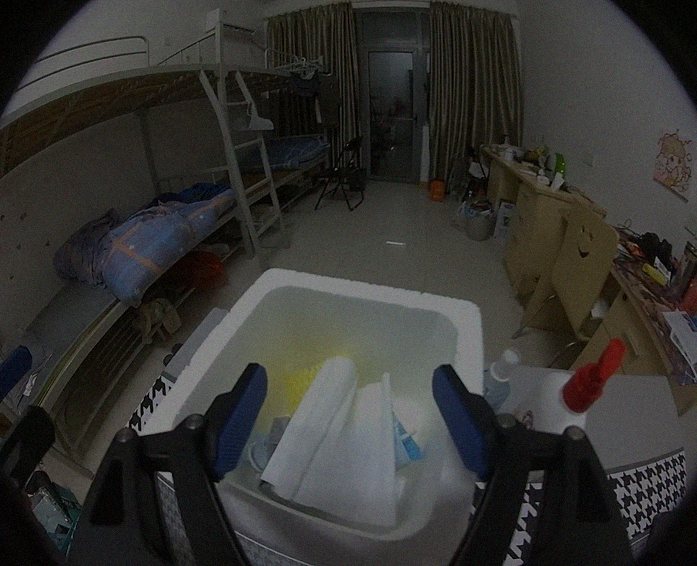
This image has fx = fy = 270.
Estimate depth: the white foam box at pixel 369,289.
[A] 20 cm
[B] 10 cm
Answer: A
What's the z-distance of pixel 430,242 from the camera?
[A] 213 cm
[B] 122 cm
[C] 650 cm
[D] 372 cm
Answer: A
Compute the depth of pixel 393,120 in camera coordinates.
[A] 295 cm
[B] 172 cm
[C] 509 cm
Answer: A
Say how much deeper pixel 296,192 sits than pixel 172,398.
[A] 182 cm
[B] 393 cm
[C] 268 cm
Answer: C
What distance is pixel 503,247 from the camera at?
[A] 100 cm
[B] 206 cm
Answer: B
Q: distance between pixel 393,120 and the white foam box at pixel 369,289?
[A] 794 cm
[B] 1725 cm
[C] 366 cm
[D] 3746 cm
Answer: C
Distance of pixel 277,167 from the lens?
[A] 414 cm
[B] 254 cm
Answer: B
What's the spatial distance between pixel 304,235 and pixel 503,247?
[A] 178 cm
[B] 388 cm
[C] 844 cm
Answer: A
